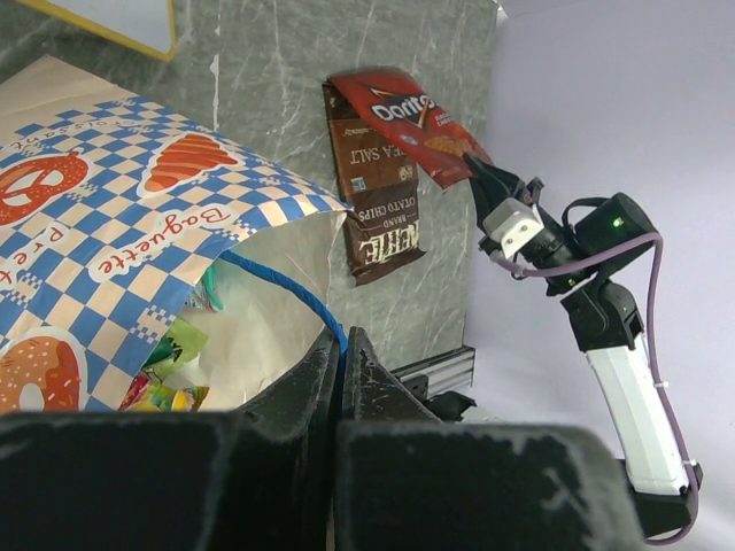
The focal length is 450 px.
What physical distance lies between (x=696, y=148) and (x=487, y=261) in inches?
16.43

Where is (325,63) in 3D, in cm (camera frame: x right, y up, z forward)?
(-5.4, 28.3, 58.8)

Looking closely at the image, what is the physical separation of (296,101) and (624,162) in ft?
1.95

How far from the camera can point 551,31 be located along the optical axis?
86.6 centimetres

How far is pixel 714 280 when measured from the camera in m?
0.72

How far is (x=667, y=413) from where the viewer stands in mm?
514

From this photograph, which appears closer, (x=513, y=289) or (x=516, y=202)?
(x=516, y=202)

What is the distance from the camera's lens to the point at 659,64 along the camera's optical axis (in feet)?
2.46

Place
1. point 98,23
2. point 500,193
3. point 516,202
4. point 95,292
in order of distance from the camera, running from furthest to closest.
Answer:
point 500,193
point 516,202
point 98,23
point 95,292

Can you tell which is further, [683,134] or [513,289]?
[513,289]

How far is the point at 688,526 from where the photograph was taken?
483mm

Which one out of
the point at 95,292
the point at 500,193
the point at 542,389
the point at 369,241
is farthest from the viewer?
the point at 542,389

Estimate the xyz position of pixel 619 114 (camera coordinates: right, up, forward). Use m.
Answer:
(0.452, 0.294, 0.795)

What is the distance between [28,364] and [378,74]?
23.22 inches

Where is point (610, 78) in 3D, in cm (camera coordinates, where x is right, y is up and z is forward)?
(43.9, 36.1, 80.1)

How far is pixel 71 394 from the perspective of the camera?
6.19 inches

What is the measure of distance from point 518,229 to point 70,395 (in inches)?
15.86

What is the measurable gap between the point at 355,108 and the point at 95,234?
0.45 metres

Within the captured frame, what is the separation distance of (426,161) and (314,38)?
0.21 metres

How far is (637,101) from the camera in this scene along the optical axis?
30.50 inches

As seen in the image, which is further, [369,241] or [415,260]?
[415,260]

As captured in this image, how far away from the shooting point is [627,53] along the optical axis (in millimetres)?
781

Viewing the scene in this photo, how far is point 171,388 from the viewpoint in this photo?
0.38m
